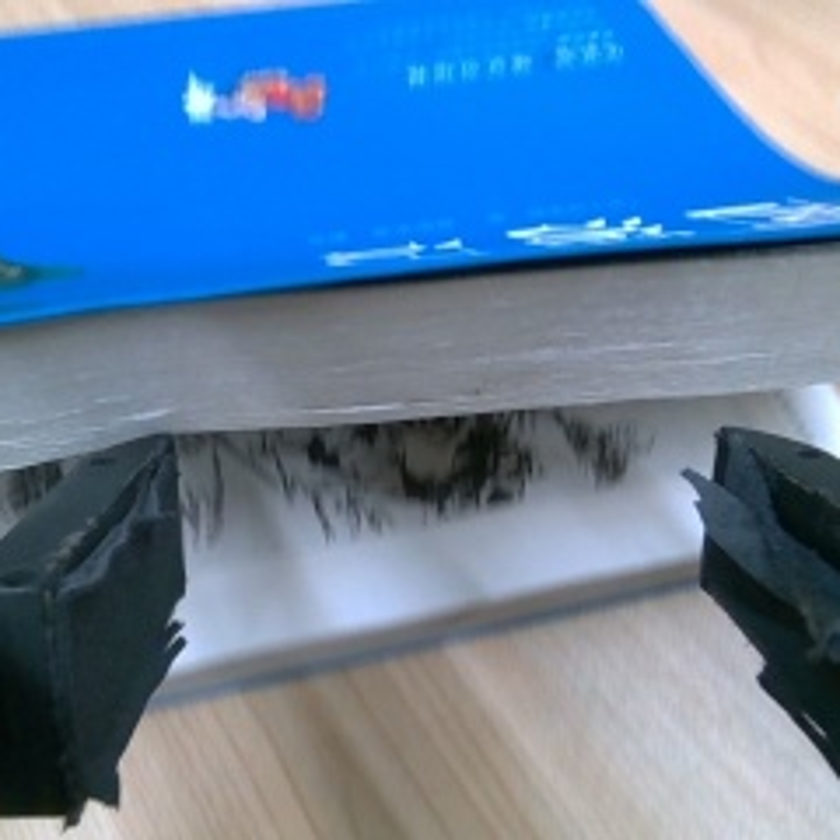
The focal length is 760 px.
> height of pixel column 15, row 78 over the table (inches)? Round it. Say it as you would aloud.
one inch
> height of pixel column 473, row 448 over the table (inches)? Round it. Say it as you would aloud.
zero inches
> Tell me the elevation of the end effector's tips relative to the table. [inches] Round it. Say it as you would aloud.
two inches
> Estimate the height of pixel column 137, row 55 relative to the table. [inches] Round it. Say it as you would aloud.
one inch
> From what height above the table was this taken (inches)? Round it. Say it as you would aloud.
six inches
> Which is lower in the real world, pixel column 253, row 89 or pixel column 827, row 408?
pixel column 827, row 408
